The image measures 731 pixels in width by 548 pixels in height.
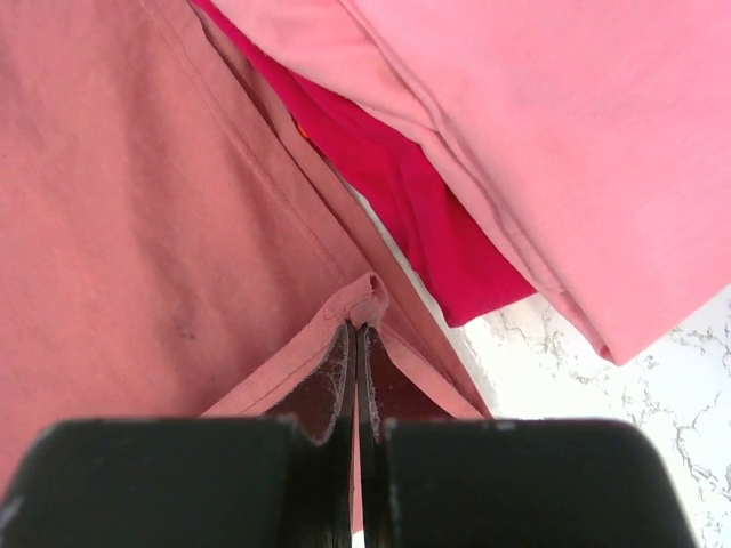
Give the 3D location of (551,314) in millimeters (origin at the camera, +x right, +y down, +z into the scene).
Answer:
(94, 20, 223)

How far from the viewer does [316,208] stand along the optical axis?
9.03 inches

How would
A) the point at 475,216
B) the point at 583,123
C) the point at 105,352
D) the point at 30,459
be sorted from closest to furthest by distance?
the point at 30,459
the point at 583,123
the point at 475,216
the point at 105,352

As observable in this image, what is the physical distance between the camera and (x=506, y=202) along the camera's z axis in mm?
146

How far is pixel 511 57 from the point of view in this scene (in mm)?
142

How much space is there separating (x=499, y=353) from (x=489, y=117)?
4.99 inches

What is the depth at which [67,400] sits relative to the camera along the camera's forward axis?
0.246m

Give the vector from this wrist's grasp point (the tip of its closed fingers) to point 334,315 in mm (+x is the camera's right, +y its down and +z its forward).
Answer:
(-9, -5, 22)

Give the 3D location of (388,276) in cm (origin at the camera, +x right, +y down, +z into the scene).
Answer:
(1.3, 0.1, 22.7)

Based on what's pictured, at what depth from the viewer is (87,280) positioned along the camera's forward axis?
24.1 centimetres

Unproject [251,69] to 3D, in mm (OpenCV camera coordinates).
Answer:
(-58, -107, 230)

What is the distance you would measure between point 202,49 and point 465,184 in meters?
0.162

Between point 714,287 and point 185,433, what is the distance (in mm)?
177

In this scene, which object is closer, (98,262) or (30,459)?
(30,459)

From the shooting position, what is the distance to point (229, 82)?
0.755 feet

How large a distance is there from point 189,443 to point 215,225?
0.215 metres

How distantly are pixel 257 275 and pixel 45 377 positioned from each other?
13.5 centimetres

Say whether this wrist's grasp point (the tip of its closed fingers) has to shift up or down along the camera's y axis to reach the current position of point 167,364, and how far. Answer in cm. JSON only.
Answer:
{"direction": "down", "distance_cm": 2.8}

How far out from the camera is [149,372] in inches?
9.49

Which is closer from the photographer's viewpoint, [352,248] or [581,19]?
[581,19]

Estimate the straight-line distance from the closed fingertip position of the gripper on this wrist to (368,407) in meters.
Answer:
0.064

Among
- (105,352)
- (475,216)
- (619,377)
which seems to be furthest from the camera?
(105,352)

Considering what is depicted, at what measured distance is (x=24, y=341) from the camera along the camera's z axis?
246 mm

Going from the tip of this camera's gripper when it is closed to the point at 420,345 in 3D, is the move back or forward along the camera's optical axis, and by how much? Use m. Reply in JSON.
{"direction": "forward", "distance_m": 0.074}

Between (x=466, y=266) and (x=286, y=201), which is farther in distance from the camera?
(x=286, y=201)

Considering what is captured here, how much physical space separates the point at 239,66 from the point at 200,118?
0.109ft

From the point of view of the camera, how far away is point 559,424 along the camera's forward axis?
1.34 inches
